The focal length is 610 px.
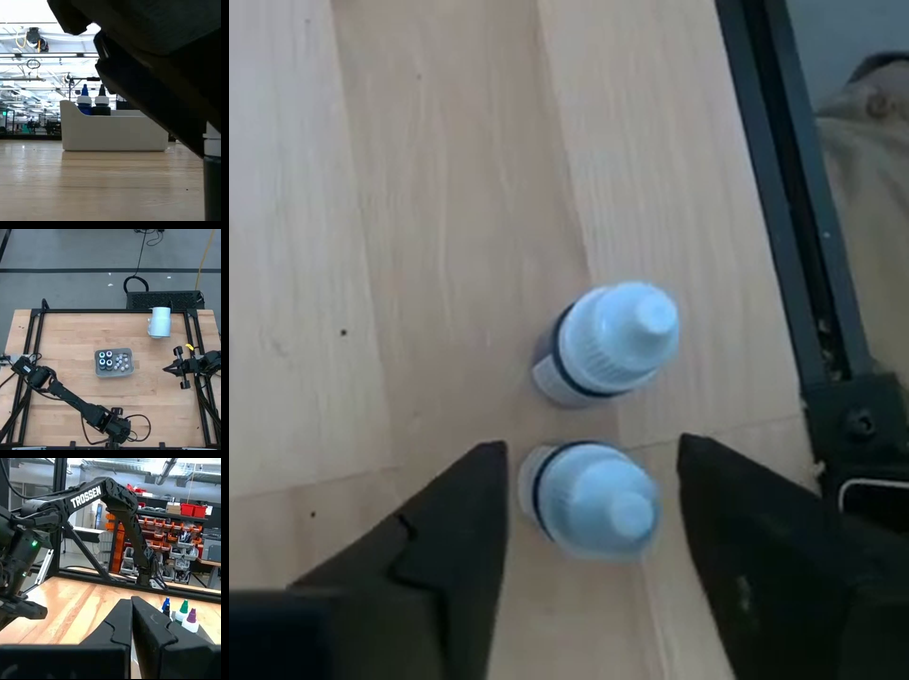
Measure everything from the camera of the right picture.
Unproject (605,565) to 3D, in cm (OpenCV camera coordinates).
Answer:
(0.7, 4.6, 12.6)

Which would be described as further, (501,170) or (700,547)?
(501,170)

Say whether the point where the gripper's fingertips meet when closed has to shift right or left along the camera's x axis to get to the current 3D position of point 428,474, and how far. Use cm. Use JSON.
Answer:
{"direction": "left", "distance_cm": 3.2}

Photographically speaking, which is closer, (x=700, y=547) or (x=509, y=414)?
(x=700, y=547)

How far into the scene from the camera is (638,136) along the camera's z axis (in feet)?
0.47

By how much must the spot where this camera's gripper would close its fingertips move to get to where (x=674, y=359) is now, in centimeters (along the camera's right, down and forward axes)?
(1.9, -1.6, 2.6)

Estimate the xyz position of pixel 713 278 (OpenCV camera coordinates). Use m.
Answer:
(0.032, -0.014, 0.141)

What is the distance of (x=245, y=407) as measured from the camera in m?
0.12

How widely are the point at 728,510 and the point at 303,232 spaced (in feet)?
0.32

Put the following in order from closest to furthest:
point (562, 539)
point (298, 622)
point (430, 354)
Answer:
point (298, 622)
point (562, 539)
point (430, 354)

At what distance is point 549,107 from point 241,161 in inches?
2.63

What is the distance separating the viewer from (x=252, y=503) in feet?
0.37

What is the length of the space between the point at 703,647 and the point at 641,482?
63 millimetres

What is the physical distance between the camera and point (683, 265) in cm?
14.0

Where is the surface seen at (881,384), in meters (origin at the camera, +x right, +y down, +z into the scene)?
(0.072, 0.010, 0.145)

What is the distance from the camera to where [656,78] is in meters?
0.14

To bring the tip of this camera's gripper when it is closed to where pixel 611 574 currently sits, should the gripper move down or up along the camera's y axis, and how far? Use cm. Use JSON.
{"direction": "down", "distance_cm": 2.8}

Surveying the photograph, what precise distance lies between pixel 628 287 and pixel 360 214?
0.215 ft

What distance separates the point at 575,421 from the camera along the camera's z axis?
12.9cm

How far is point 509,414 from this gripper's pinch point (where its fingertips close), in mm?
23

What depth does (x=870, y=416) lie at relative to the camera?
14.2 cm

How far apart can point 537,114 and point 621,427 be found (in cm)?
7.2

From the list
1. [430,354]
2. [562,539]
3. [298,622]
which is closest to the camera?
[298,622]

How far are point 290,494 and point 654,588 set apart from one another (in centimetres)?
7.6

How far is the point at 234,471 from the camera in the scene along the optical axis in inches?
4.44

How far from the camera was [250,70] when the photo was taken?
125mm
